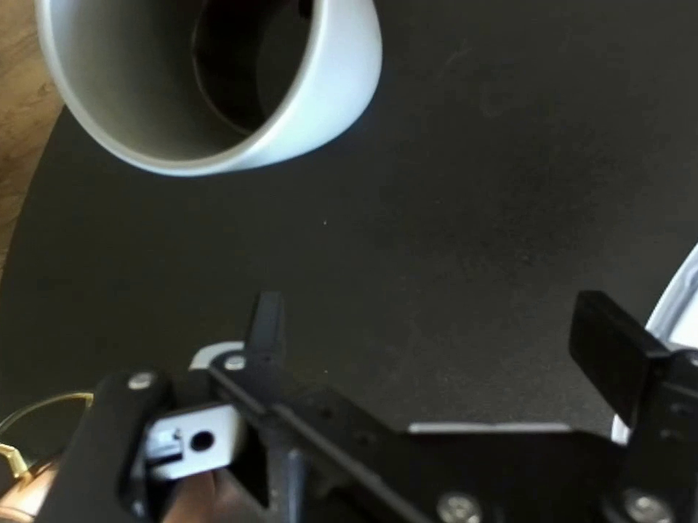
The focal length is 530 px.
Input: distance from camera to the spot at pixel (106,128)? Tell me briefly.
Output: About 15.3 centimeters.
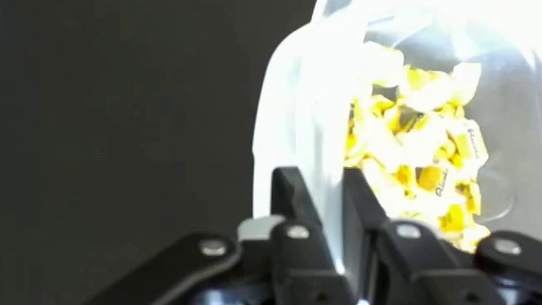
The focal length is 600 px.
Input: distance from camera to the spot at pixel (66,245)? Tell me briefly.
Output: About 33.9 centimeters.
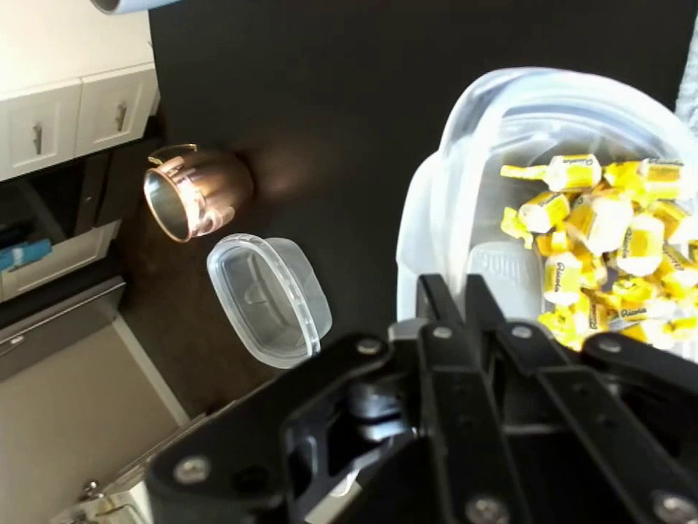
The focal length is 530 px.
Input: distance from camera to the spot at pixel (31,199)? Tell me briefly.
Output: About 240.3 centimeters.
